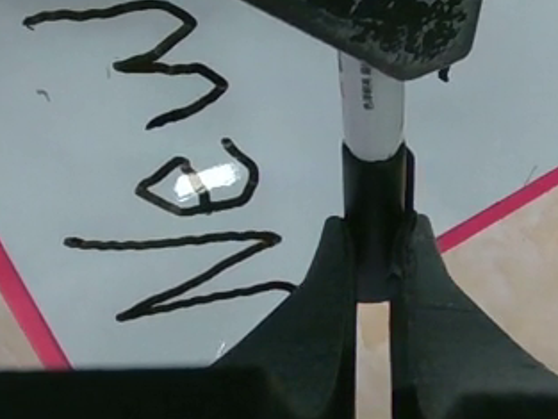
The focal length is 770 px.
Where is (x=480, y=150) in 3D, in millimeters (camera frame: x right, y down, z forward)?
(67, -19, 248)

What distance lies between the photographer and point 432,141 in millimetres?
242

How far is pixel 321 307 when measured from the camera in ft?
0.32

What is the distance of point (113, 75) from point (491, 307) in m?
0.29

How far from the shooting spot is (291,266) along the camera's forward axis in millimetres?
237

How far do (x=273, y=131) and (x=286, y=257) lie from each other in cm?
3.9

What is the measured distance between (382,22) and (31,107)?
0.13 m

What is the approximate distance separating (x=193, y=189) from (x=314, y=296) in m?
0.12

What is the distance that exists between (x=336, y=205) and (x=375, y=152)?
105mm

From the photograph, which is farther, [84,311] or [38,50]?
[84,311]

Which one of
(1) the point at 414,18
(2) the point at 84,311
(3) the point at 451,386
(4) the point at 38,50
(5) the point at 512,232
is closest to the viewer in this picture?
(3) the point at 451,386

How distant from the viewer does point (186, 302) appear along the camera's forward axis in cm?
23.0

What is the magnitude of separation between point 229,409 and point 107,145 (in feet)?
0.58

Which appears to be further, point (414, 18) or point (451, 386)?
point (414, 18)

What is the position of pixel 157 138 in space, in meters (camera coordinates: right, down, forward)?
(-0.032, -0.020, 0.215)

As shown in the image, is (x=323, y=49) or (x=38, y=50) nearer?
(x=38, y=50)

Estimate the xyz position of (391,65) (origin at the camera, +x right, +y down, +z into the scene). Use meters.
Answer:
(0.015, -0.019, 0.099)

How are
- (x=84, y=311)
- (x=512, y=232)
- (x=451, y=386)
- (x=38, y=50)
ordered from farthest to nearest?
(x=512, y=232) > (x=84, y=311) > (x=38, y=50) > (x=451, y=386)

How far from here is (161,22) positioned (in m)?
0.21

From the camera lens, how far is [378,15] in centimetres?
9.1

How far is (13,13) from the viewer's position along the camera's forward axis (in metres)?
0.20

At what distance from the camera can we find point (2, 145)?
8.01 inches

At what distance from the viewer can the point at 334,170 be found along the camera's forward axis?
0.23 m
